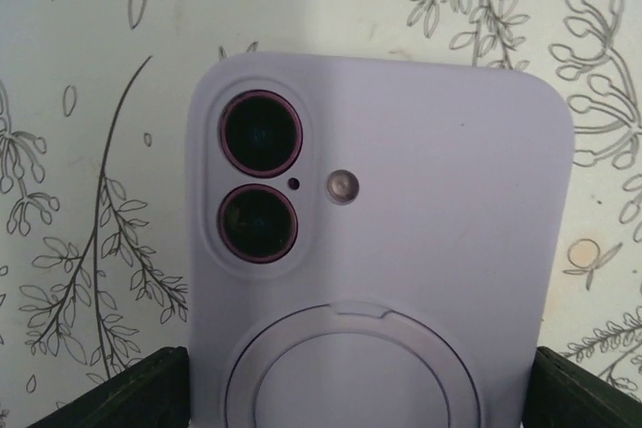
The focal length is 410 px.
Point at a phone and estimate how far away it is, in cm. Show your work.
Location: (378, 168)
Opposite edges: (191, 250), (554, 250)
Size in the image = 554 - 191 = 363 px
True size ≈ 7.2 cm
Distance from the camera = focal length · true size / size in the image = 410 · 7.2 / 363 = 8.1 cm
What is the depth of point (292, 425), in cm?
8.4
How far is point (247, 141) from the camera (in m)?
0.076
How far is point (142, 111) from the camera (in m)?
0.090
